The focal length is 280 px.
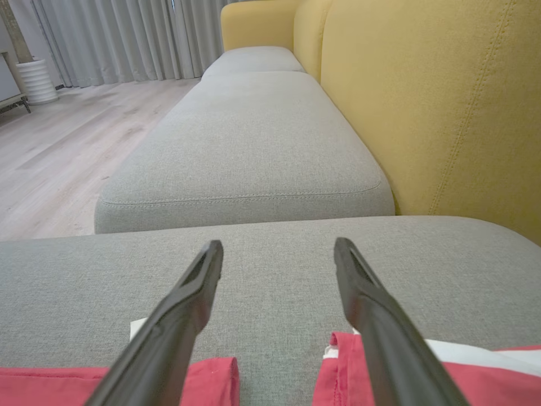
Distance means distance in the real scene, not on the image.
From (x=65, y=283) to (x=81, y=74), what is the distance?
3904 mm

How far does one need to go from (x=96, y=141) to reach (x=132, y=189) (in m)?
1.524

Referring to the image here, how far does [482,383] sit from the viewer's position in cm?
13.8

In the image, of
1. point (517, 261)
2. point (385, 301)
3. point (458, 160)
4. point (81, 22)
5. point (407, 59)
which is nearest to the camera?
point (385, 301)

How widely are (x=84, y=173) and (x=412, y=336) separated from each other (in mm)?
1597

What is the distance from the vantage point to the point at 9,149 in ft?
5.601

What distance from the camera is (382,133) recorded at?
588 millimetres

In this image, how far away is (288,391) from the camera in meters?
0.170

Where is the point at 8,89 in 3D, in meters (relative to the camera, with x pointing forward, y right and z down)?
(2.217, -2.096, -0.910)

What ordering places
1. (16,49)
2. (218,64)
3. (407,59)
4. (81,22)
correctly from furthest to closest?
(81,22)
(16,49)
(218,64)
(407,59)

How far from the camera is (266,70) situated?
1374 mm

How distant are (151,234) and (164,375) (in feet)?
1.070

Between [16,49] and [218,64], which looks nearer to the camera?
[218,64]

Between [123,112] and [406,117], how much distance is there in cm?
228.7

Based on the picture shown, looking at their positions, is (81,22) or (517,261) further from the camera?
(81,22)

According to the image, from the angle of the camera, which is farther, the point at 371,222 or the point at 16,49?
the point at 16,49

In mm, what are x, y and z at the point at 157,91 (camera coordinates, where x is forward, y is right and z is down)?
(2808, -1108, -1094)

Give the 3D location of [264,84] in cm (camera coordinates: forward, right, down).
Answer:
(105.0, -2.2, -43.3)

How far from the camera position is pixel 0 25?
2419mm

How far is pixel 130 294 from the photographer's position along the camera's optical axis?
0.245 metres

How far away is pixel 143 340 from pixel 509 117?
1.546ft

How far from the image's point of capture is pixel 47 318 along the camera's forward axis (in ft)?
0.735

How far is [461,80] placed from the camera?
371 mm
